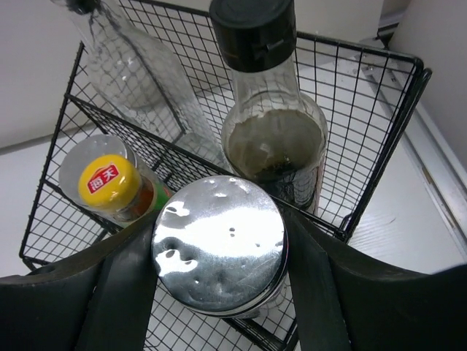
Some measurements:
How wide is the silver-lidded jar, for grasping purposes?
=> roughly 5.6 cm
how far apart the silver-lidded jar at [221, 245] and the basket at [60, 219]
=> roughly 40.4 cm
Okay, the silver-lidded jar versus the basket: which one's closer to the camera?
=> the silver-lidded jar
